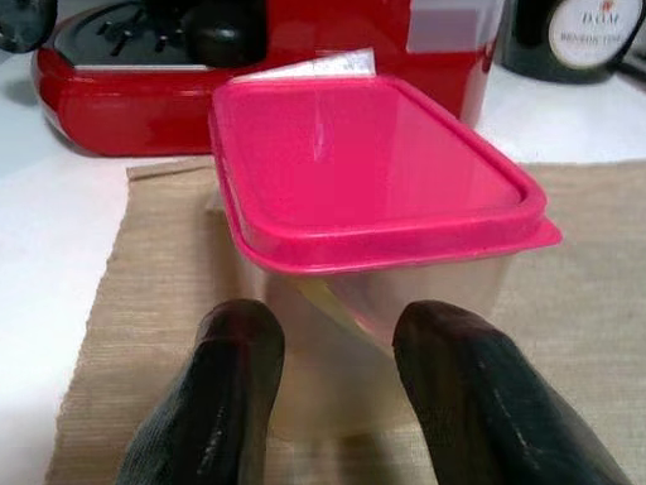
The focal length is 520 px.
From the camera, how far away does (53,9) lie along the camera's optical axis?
0.265 m

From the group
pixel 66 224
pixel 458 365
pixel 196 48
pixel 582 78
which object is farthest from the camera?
pixel 582 78

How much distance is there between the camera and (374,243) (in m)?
0.098

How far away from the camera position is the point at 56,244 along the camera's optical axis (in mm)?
200

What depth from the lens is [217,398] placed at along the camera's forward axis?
0.212 ft

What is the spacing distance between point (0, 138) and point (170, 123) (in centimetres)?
10.7

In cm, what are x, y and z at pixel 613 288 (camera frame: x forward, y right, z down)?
(18.9, 10.5, 1.7)

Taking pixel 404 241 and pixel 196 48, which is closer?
pixel 404 241

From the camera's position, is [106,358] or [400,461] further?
[106,358]

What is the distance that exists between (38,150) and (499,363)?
272 mm

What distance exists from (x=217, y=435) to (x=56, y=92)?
9.67 inches

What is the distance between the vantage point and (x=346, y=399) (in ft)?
0.409

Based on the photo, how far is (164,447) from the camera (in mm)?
59

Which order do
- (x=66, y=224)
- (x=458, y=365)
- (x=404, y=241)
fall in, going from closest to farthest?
(x=458, y=365), (x=404, y=241), (x=66, y=224)

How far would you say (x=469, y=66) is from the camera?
26.1 centimetres

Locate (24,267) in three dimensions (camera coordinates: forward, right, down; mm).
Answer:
(188, -112, 9)

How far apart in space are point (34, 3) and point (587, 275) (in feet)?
0.918

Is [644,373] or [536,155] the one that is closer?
[644,373]

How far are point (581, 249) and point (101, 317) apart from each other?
0.182 metres

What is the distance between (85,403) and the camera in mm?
138

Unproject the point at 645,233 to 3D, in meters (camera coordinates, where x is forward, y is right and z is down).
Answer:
(0.222, 0.135, -0.004)

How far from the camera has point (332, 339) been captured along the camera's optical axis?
11.3 centimetres
